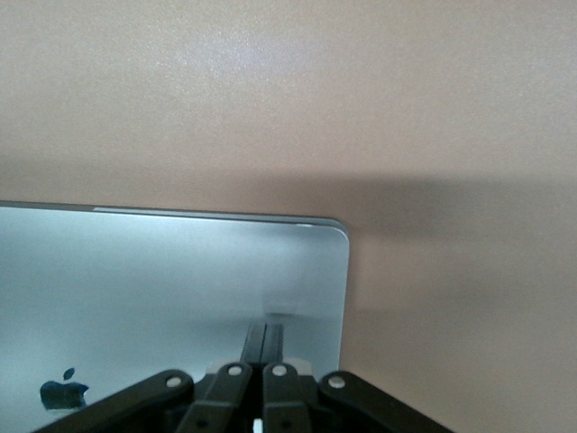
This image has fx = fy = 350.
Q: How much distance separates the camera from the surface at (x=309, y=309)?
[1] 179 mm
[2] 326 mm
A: [1] 179 mm
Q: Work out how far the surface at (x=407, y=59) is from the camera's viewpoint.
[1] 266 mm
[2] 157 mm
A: [2] 157 mm
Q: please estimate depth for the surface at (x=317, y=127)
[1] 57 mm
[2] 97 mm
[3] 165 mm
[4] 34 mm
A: [3] 165 mm
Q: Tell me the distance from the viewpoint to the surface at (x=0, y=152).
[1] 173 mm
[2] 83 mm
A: [1] 173 mm
